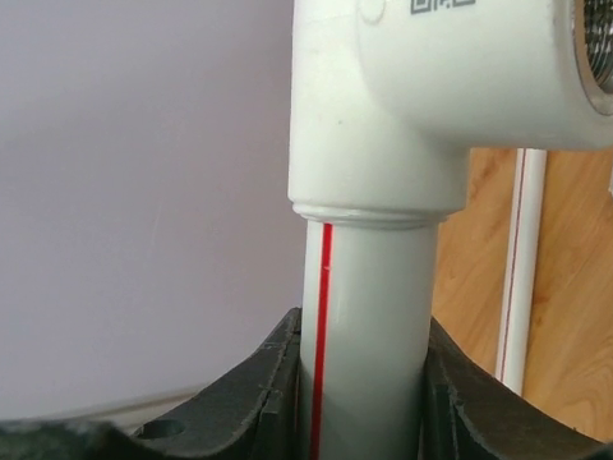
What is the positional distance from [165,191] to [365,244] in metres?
0.471

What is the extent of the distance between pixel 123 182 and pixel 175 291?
0.146 metres

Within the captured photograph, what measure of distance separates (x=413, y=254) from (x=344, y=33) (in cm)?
4.1

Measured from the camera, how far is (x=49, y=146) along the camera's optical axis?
1.551ft

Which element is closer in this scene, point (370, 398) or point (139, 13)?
point (370, 398)

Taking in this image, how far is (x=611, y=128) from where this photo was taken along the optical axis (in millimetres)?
87

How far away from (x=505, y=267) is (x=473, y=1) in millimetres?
464

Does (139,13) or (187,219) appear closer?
(139,13)

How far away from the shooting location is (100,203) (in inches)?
20.43

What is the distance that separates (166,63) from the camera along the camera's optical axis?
48.8 cm

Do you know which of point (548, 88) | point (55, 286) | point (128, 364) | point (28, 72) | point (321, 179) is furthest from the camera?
point (128, 364)

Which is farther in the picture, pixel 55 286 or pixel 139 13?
pixel 55 286

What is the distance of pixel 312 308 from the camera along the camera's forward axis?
10.5cm

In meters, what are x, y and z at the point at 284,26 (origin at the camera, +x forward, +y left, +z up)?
(0.526, 0.019, 0.188)

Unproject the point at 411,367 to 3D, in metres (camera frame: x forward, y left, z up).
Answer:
(0.104, -0.020, -0.027)

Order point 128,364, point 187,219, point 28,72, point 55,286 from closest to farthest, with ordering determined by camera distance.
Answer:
point 28,72, point 55,286, point 187,219, point 128,364

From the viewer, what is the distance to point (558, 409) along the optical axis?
0.460 m

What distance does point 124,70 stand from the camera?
473mm

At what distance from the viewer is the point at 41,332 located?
21.76 inches

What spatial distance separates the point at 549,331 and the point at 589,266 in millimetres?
70

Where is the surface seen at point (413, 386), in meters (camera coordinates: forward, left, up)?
(0.105, -0.021, -0.031)

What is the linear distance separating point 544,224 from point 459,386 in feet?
1.408

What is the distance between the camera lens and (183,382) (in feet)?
2.260
